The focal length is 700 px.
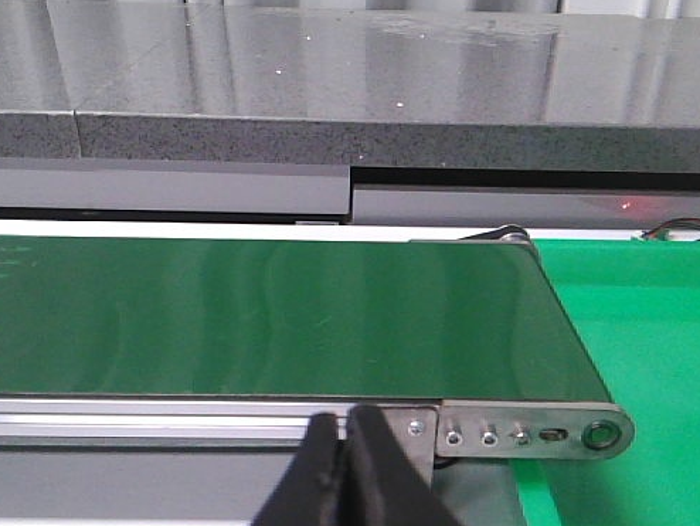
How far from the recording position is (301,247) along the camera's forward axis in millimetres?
412

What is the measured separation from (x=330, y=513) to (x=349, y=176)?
52.1 cm

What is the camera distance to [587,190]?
608mm

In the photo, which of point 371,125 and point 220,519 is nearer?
point 220,519

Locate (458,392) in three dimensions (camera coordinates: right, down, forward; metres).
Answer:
(0.046, 0.055, 0.296)

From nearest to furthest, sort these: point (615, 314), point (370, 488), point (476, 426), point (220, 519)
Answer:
point (370, 488)
point (476, 426)
point (220, 519)
point (615, 314)

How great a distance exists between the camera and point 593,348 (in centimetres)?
44.8

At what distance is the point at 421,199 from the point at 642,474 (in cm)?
31.3

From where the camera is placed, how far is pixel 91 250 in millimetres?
402

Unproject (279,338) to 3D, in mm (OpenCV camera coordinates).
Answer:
(-33, 36, 329)

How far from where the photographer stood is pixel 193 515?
0.323 m

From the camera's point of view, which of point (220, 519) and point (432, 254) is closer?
point (220, 519)

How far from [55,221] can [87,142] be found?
86 mm

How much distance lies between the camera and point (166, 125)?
55.6 cm

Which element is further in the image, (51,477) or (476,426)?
(51,477)

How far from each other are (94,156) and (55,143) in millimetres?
30

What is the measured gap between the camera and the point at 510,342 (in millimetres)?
331

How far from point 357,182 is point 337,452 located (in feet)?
1.687

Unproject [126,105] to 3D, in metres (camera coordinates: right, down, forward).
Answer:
(-0.183, -0.129, 0.573)

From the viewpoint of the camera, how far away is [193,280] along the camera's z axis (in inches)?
14.79

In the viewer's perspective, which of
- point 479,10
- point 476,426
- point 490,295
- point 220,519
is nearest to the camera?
point 476,426

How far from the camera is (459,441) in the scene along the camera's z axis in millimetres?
290

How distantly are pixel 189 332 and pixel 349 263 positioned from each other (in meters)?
0.107
